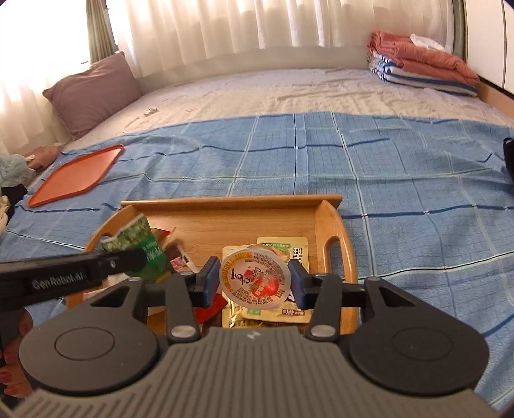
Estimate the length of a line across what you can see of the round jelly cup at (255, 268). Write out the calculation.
True size ≈ 3.7 cm
Endpoints: (255, 309), (256, 244)
Size in pixels = √((256 - 255)² + (309 - 244)²) = 65 px
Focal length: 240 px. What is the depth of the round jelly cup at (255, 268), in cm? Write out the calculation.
Depth = focal length · true size / size in pixels = 240 · 3.7 / 65 = 13.7 cm
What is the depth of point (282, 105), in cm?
74.4
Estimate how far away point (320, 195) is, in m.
0.341
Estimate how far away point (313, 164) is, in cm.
44.2
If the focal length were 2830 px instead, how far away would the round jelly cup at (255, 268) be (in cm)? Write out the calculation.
Depth = focal length · true size / size in pixels = 2830 · 3.7 / 65 = 161.1 cm
